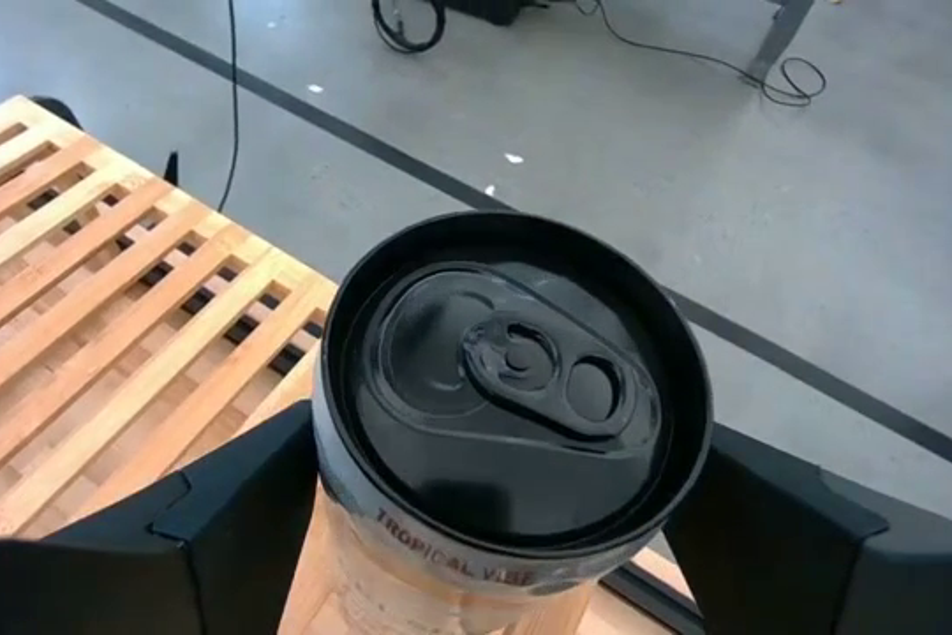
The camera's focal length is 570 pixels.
(1) Check whether the black-topped can @ (512,385) sits less than 60 millimetres away from the jaw tips.
Solution: yes
